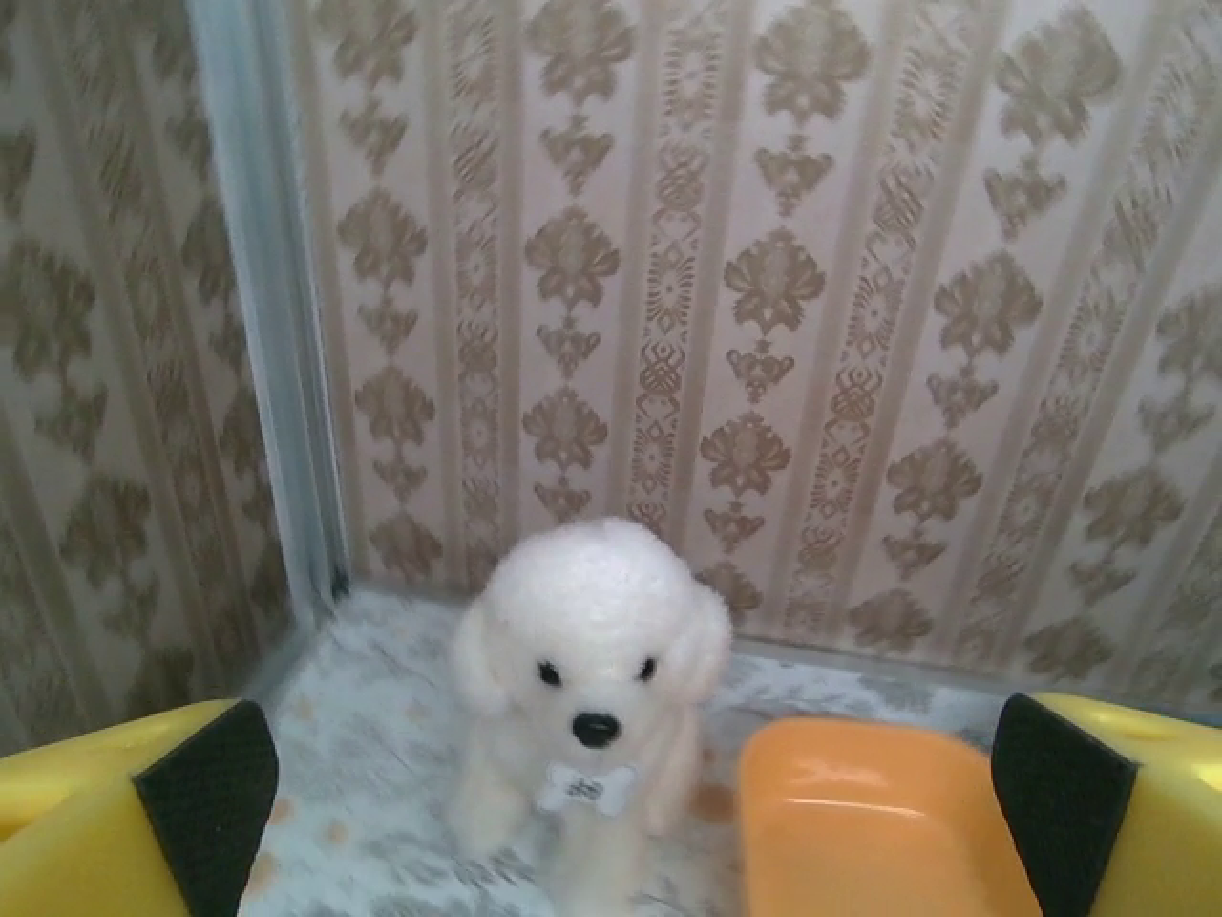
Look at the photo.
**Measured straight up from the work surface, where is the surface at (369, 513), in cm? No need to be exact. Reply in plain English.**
It's 5 centimetres up.

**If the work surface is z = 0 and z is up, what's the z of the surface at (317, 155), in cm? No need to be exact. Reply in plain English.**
Its height is 35 centimetres.

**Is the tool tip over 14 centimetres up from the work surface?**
Yes.

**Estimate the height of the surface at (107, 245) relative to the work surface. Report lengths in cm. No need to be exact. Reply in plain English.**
Its height is 31 centimetres.

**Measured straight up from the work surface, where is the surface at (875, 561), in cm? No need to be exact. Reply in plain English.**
Its height is 8 centimetres.

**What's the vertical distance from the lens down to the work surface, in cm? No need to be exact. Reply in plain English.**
The camera is at 42 centimetres.

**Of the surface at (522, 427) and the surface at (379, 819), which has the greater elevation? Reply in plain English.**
It's the surface at (522, 427).

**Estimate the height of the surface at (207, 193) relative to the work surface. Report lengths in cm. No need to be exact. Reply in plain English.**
Its height is 33 centimetres.

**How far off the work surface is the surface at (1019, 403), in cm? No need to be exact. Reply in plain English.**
Its height is 23 centimetres.

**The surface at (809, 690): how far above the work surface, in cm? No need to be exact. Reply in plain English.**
It's 0 centimetres up.

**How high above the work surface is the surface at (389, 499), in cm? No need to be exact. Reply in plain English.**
It's 7 centimetres up.

